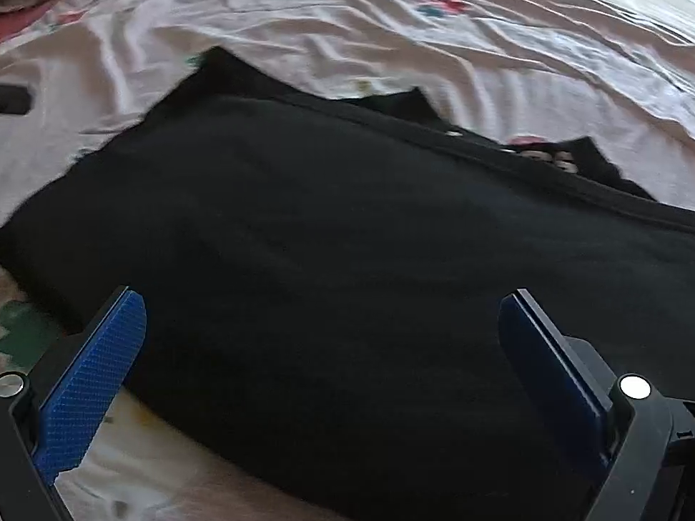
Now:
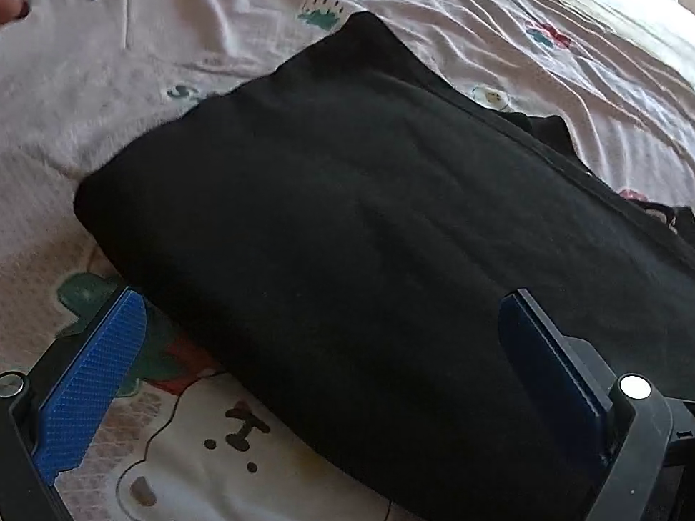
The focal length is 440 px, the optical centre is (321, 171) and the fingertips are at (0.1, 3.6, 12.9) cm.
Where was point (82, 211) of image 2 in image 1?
out of view
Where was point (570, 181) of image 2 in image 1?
[418, 146]
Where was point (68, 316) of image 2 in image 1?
[2, 332]
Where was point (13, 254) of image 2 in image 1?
out of view
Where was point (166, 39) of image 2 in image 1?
[75, 112]
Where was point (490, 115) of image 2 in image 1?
[337, 105]
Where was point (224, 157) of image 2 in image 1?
[86, 199]
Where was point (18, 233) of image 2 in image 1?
out of view
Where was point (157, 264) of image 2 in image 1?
[50, 292]
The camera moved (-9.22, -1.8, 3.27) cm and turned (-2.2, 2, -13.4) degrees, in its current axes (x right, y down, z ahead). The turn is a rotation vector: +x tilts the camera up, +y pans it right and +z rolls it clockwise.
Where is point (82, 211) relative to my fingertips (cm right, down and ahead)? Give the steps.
Same point in image 1: out of view, so can't triangulate
Estimated depth ≈ 14.4 cm
Right of the camera ≈ -8.8 cm
Down from the camera ≈ 1.5 cm
From the fingertips = (right, down, depth) − fingertips = (-8.8, 1.5, 14.4) − (0.1, 3.6, 12.9) = (-8.9, -2.1, 1.5) cm
Between the fingers? no
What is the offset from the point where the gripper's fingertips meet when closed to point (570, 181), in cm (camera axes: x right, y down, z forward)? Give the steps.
Same point in image 1: (418, 146)
Lens distortion: too large to triangulate
Estimated depth ≈ 22.9 cm
Right of the camera ≈ 14.6 cm
Down from the camera ≈ 0.6 cm
From the fingertips = (right, down, depth) − fingertips = (14.6, 0.6, 22.9) − (0.1, 3.6, 12.9) = (14.5, -3.0, 10.0) cm
Between the fingers? no
